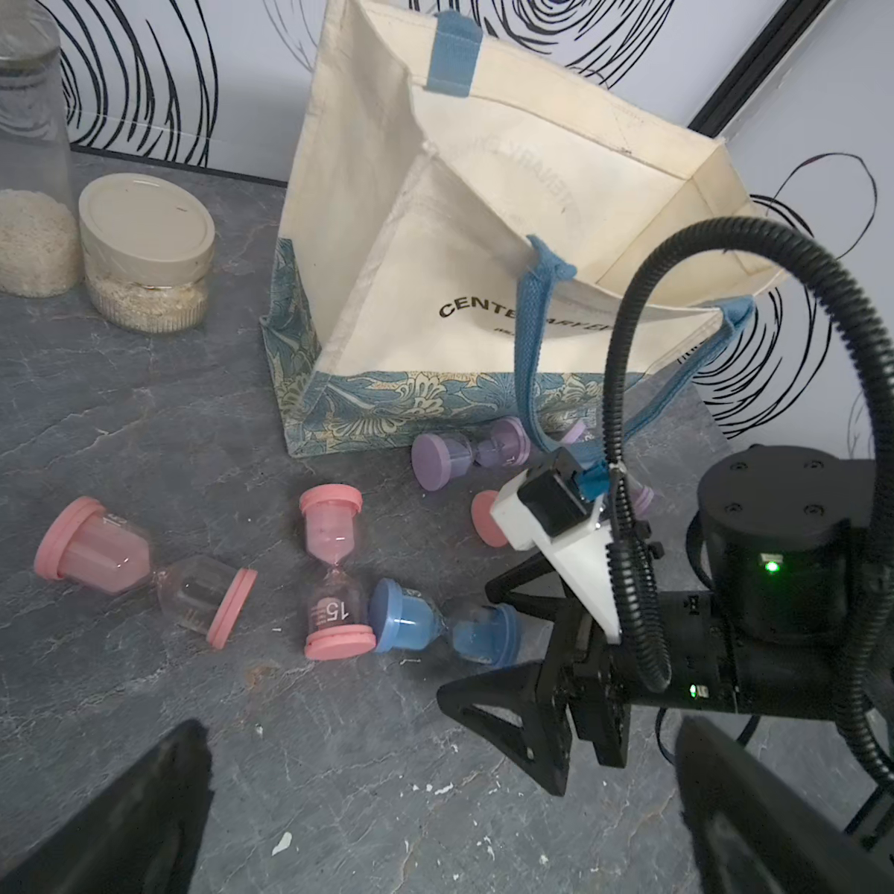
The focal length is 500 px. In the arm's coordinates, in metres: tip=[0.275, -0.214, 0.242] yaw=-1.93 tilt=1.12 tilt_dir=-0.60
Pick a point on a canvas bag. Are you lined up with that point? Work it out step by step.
Canvas bag: pixel (482, 159)
Spot straight below the gripper: (245, 785)
Offset right in the picture ≈ 0.071 m
Offset up in the picture ≈ 0.376 m
Picture right, in the arm's axes = (cos(yaw), sin(yaw)) = (cos(-1.93), sin(-1.93)) = (-0.352, -0.936)
Picture up, in the arm's axes = (-sin(yaw), cos(yaw)) = (0.936, -0.352)
Move = offset right * picture right + offset up * picture up = 0.071 * (-0.352, -0.936) + 0.376 * (0.936, -0.352) = (0.327, -0.199) m
Goal = tip + move = (0.275, -0.214) + (0.327, -0.199) = (0.602, -0.413) m
Distance to move = sqrt(0.327^2 + (-0.199)^2) = 0.383 m
Lined up (within 0.02 m)? 0.383 >= 0.02, so no
